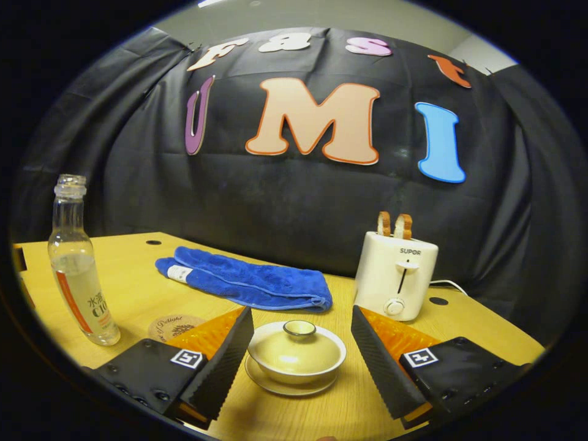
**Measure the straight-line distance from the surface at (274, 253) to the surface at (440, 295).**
20.7 inches

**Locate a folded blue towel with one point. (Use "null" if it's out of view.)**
(247, 283)

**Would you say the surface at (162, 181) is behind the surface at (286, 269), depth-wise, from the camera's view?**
yes

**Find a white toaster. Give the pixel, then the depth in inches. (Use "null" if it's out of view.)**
(395, 275), 10.8 inches

